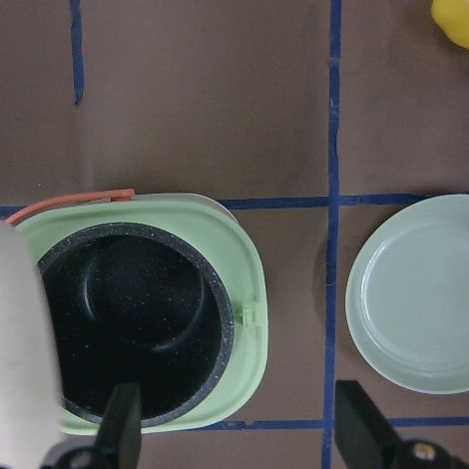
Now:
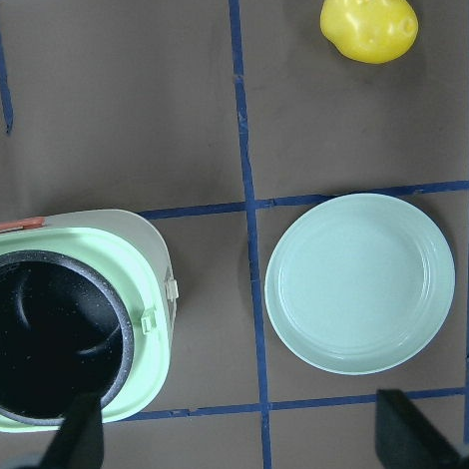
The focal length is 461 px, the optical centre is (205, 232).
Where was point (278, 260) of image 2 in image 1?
[363, 263]
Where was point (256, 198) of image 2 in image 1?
[341, 193]
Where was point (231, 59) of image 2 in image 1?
[327, 40]
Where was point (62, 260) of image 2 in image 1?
[160, 236]
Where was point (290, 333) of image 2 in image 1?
[368, 345]
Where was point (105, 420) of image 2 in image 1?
[184, 427]
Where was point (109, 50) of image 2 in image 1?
[195, 22]
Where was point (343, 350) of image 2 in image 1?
[423, 368]
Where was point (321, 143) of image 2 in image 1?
[417, 138]
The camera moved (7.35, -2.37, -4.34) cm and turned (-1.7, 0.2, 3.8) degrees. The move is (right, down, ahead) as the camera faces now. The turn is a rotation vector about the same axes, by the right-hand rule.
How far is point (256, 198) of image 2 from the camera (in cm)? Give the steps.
In image 1: (341, 193)
Lens distortion: small
Corrected for the turn = (341, 193) rotated by (1.7, -0.2, -3.8) degrees = (336, 170)
Shift in x = 336 - 256 = 80 px
Pixels from centre = 336 - 205 = 131 px
Depth = (focal length * move right - pixels from centre * move ahead) / shift = (461 * 7.35 - 131 * (-4.34)) / 80 = (3388.35 - (-568.54)) / 80 = 3956.89 / 80 = 49.5 cm
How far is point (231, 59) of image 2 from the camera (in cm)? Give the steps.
In image 1: (327, 40)
Lens distortion: small
Corrected for the turn = (327, 40) rotated by (1.7, -0.2, -3.8) degrees = (313, 16)
Shift in x = 313 - 231 = 82 px
Pixels from centre = 313 - 205 = 108 px
Depth = (focal length * move right - pixels from centre * move ahead) / shift = (461 * 7.35 - 108 * (-4.34)) / 82 = (3388.35 - (-468.72)) / 82 = 3857.07 / 82 = 47.0 cm
